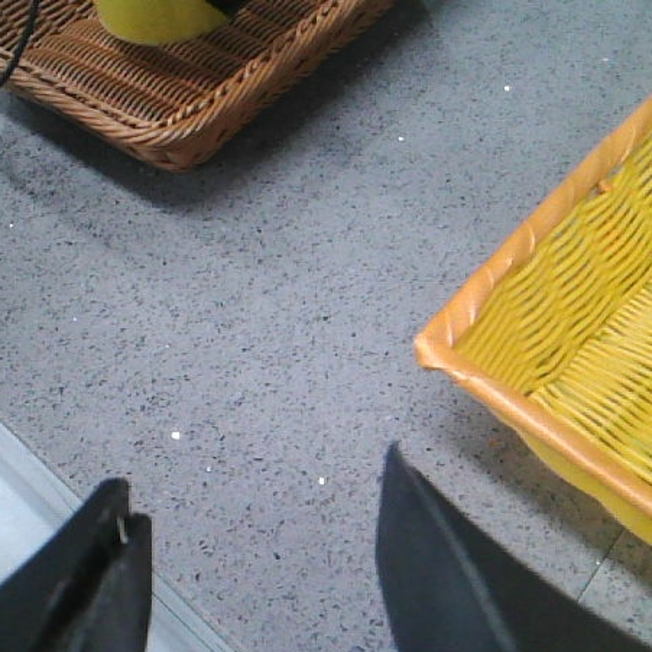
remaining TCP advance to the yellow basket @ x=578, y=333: 0.212 metres
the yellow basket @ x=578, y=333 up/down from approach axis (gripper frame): Down: 0.046 metres
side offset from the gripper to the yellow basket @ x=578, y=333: Right: 0.149 metres
